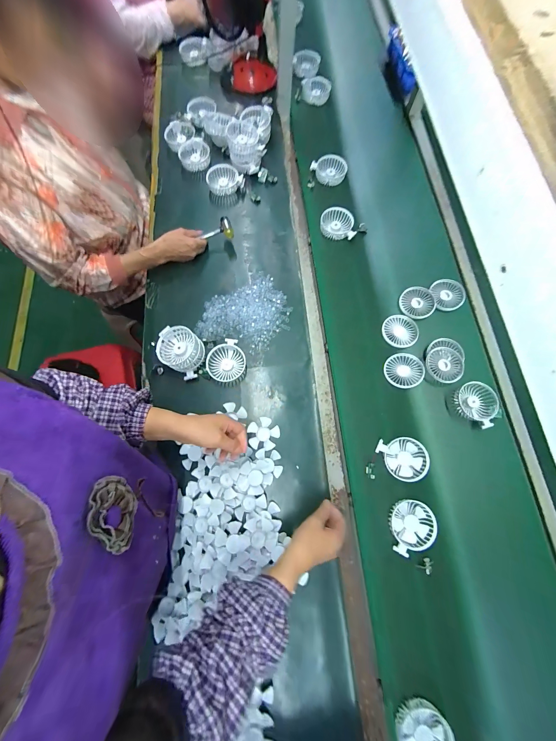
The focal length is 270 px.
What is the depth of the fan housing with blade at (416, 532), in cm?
53.9
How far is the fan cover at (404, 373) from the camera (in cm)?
63.7
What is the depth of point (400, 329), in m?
0.672
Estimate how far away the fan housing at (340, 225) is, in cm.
75.6
